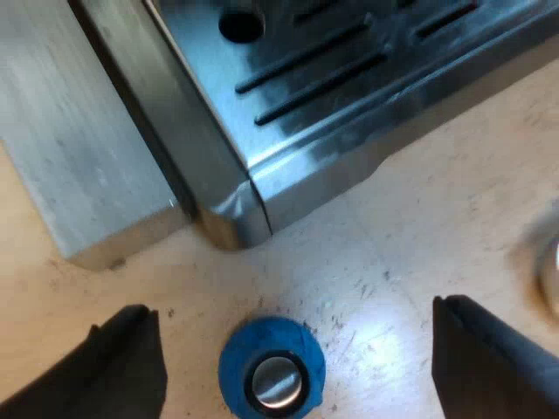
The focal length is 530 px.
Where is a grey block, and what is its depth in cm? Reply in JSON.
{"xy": [70, 148], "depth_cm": 22.0}
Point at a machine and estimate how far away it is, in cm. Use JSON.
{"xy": [349, 87], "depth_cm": 22.8}
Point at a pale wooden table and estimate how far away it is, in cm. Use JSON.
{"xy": [419, 218], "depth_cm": 28.0}
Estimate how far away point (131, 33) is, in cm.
22.8
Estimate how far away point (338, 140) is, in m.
0.23
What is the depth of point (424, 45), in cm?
23.4
